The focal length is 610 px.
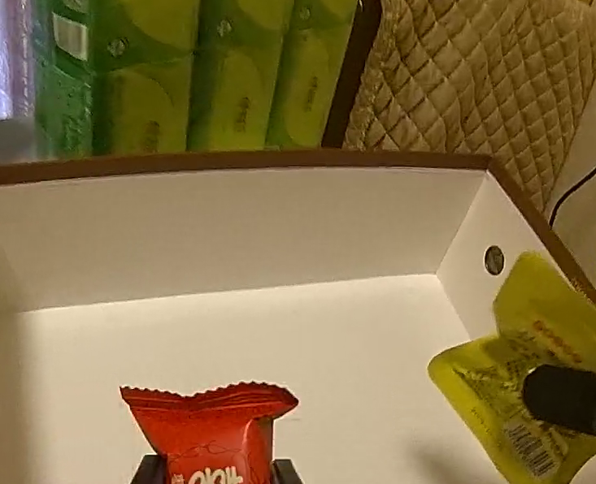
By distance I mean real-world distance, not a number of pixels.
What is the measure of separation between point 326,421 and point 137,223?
0.532ft

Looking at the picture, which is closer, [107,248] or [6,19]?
[107,248]

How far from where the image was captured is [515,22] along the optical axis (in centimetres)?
64.5

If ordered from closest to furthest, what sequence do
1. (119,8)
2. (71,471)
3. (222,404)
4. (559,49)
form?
1. (222,404)
2. (71,471)
3. (119,8)
4. (559,49)

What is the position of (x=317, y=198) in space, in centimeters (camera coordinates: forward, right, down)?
(37.4, 1.2, -2.7)

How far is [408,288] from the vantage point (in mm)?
456

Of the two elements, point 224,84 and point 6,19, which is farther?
point 6,19

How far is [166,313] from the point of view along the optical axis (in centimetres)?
38.5

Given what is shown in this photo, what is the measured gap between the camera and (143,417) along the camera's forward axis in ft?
0.46

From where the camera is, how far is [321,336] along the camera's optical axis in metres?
0.40

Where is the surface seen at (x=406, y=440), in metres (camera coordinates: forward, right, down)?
(0.358, 0.069, 0.120)

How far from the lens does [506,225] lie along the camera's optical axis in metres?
0.39

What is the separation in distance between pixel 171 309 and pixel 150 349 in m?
0.04

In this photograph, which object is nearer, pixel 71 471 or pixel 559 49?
pixel 71 471

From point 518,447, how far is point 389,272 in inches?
9.33

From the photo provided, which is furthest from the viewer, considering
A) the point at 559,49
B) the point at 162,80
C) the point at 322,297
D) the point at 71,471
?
the point at 559,49

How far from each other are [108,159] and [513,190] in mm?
255

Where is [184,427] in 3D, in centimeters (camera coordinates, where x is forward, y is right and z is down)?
(13.8, -2.7, 4.4)

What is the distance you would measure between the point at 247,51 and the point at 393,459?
0.29 meters

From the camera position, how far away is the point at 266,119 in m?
0.49

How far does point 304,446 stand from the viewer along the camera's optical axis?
338 millimetres

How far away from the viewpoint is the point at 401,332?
424mm

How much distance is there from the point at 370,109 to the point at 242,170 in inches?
12.24
